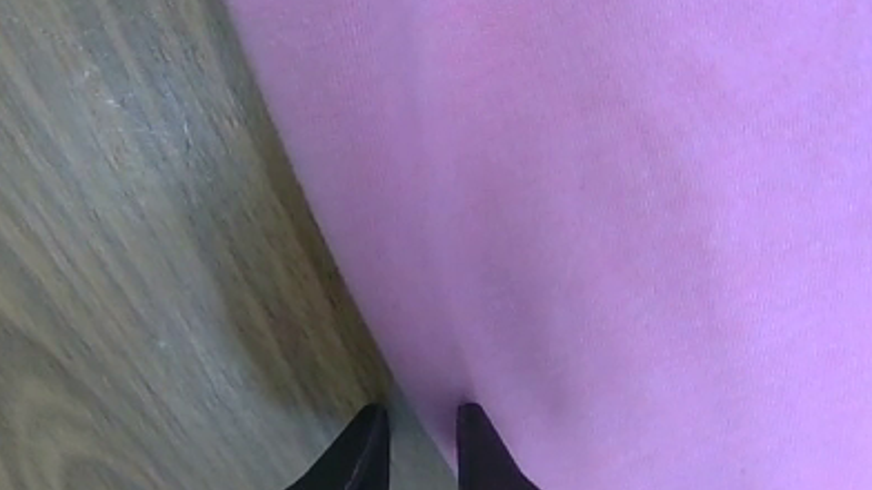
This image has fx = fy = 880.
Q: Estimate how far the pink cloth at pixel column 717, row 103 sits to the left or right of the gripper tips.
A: Estimate: 4.4 centimetres to the right.
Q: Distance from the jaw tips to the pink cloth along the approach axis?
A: Still 2.4 centimetres.
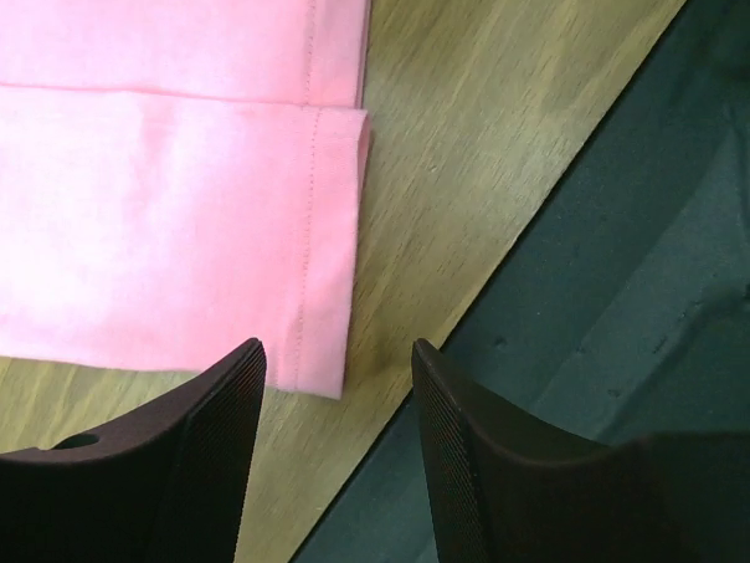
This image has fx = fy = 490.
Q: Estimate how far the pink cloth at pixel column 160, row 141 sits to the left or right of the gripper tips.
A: Estimate: 6.5 centimetres to the left.
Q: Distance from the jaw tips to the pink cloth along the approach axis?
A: Still 7.2 centimetres.
